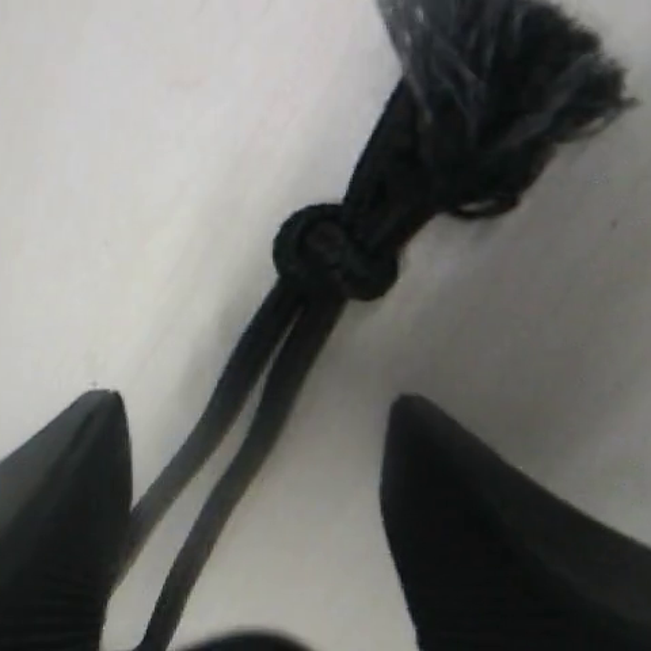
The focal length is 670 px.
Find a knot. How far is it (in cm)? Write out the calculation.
Pixel: (318, 257)
Opposite edges: (288, 220), (373, 299)
Span in pixels = √((373 - 288)² + (299 - 220)²) = 116 px
True span ≈ 2.3 cm
Distance = focal length · true span / span in pixels = 670 · 2.3 / 116 = 13.3 cm
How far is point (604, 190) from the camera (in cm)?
10.8
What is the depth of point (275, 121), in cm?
13.1
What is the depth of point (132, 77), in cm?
14.4
